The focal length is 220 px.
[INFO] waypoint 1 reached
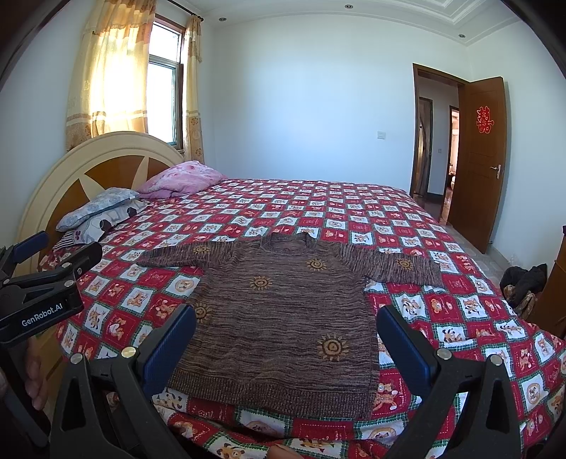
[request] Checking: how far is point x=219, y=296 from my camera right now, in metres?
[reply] 0.46
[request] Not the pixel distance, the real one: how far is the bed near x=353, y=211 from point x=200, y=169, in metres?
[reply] 1.26
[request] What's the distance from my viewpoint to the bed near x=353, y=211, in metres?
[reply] 0.97
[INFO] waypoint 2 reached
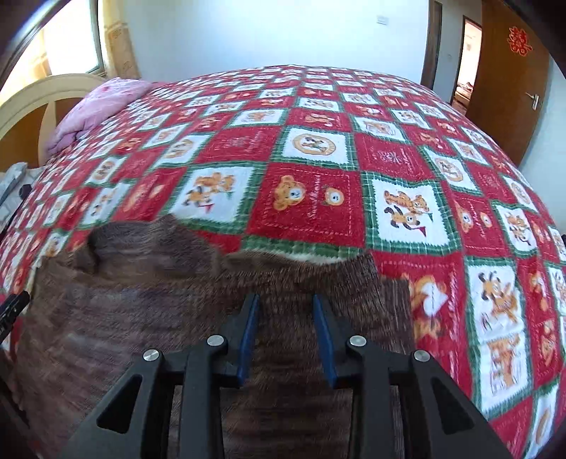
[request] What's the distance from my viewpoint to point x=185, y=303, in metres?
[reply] 0.12
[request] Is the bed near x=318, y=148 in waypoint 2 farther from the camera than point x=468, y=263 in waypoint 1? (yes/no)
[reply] No.
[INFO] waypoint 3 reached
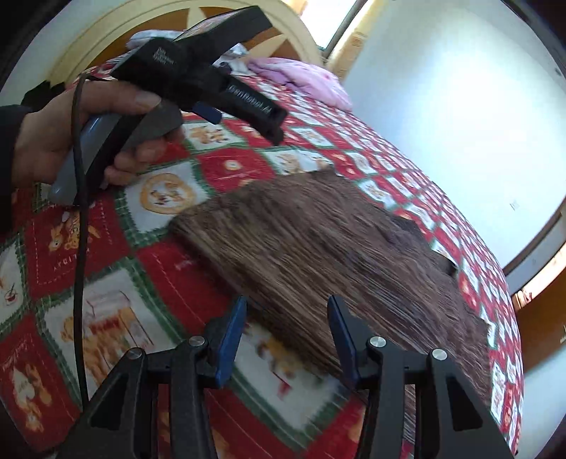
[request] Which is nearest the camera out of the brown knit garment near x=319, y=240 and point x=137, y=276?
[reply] point x=137, y=276
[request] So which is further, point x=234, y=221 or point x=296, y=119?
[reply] point x=296, y=119
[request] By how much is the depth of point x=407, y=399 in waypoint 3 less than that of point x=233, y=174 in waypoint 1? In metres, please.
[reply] 2.42
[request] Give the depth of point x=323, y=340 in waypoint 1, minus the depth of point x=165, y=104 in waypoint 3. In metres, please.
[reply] 0.23
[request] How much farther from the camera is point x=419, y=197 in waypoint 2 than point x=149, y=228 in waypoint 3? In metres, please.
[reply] 0.06
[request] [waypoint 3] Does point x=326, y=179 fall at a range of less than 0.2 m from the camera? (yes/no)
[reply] No.
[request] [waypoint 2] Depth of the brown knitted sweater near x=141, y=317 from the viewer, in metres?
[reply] 0.12
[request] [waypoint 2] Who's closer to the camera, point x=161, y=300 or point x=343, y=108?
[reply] point x=161, y=300
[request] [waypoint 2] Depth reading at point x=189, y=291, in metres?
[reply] 0.12
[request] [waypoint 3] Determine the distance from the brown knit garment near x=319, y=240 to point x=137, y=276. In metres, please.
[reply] 0.14
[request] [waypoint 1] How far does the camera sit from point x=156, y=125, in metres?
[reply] 1.51
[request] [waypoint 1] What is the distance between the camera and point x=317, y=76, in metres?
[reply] 1.90
